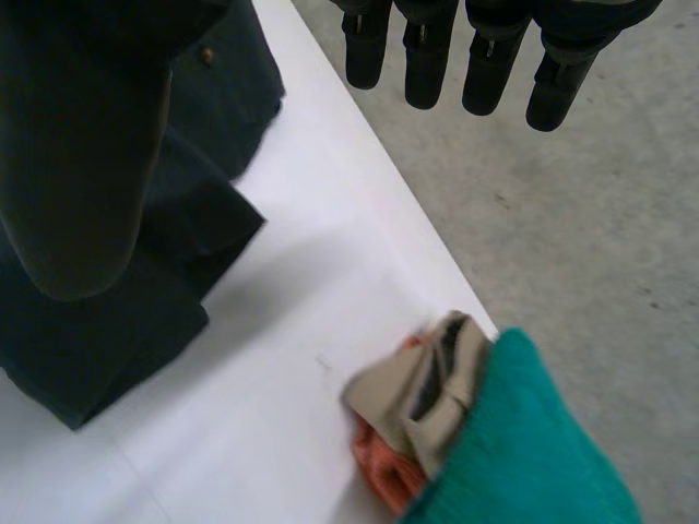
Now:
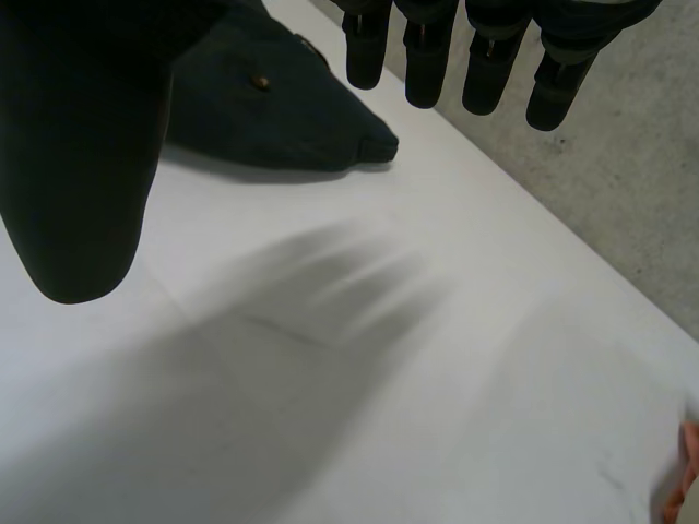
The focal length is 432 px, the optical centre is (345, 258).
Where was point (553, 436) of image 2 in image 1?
[288, 328]
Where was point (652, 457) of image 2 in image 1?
[368, 353]
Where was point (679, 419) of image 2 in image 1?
[409, 333]
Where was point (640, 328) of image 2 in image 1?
[417, 262]
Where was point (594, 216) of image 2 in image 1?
[419, 164]
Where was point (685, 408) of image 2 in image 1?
[419, 324]
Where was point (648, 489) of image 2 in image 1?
[351, 372]
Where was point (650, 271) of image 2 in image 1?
[448, 219]
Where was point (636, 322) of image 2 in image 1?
[416, 257]
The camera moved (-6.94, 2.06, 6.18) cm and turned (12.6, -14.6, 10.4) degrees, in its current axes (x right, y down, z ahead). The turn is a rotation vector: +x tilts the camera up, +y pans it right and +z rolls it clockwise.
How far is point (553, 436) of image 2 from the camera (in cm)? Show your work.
In image 1: (288, 328)
Lens distortion: small
Corrected for the turn = (288, 328) rotated by (-12.6, 14.6, -10.4) degrees = (422, 431)
Parallax in x = 422 - 553 = -131 px
Pixels from centre = 422 - 345 = 77 px
Depth = (focal length × move right - pixels from centre × move ahead) / parallax = (432 × (-6.94) - 77 × 6.18) / (-131) = (-2998.08 - 475.86) / (-131) = -3473.94 / (-131) = 26.5 cm
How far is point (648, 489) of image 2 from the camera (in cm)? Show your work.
In image 1: (351, 372)
Lens distortion: small
Corrected for the turn = (351, 372) rotated by (-12.6, 14.6, -10.4) degrees = (503, 476)
Parallax in x = 503 - 648 = -145 px
Pixels from centre = 503 - 345 = 158 px
Depth = (focal length × move right - pixels from centre × move ahead) / parallax = (432 × (-6.94) - 158 × 6.18) / (-145) = (-2998.08 - 976.44) / (-145) = -3974.52 / (-145) = 27.4 cm
